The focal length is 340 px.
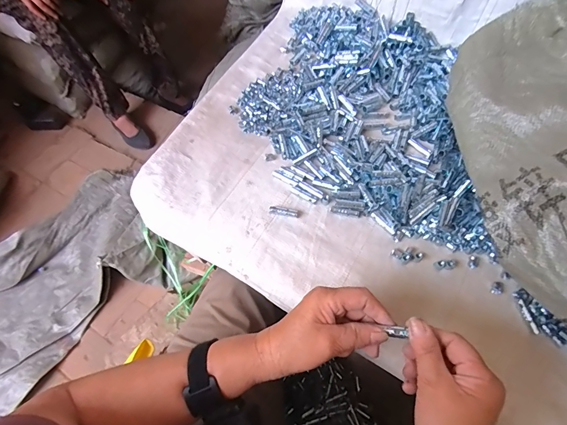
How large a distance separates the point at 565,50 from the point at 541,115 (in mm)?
102

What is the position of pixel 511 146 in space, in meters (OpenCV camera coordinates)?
(0.281, -0.082, 0.423)

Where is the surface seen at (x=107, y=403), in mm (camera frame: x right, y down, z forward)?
(-166, 181, 324)

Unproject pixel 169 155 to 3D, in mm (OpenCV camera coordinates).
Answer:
(-181, -91, 545)

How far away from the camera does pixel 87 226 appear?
3.337 ft

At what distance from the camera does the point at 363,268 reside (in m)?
0.456

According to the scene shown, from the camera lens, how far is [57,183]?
116.1 centimetres

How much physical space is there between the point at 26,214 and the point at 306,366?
1167mm

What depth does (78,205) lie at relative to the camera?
102.1cm

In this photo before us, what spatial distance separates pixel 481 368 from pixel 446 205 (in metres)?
0.234

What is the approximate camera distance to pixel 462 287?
44.0cm

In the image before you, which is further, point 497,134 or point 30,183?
point 30,183

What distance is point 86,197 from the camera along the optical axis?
1030mm

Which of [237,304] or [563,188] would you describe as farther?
[237,304]

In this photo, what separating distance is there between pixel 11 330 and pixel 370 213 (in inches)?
36.72

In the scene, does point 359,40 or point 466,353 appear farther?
point 359,40

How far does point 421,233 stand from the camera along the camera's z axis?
0.472 m

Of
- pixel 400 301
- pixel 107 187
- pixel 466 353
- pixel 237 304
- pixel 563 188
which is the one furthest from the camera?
pixel 107 187

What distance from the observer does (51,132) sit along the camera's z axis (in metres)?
1.218

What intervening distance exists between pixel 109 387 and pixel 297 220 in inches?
11.56

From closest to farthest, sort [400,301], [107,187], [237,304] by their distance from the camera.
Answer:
[400,301]
[237,304]
[107,187]

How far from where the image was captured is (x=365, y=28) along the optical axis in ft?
1.957

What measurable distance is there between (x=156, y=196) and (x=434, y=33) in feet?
1.744
